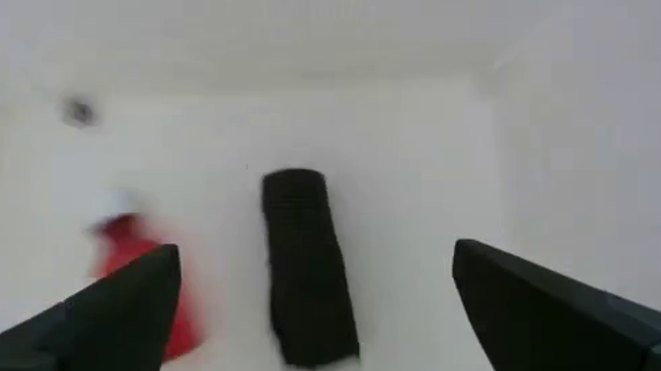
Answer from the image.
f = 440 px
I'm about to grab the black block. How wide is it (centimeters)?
4.1
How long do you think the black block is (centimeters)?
10.7
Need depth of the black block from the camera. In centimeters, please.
23.1
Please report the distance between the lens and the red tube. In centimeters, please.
28.0
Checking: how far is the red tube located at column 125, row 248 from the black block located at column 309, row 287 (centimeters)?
12.4
